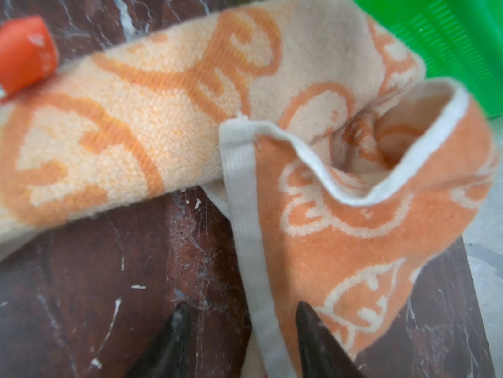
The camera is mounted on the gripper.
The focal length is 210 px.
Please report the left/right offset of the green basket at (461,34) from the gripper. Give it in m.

0.167 metres right

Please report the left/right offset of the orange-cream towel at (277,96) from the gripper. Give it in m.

0.015 metres right

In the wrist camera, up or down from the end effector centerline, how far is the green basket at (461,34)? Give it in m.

0.113 metres up

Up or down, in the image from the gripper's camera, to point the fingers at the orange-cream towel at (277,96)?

up

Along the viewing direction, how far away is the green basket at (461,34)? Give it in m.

roughly 0.159 metres

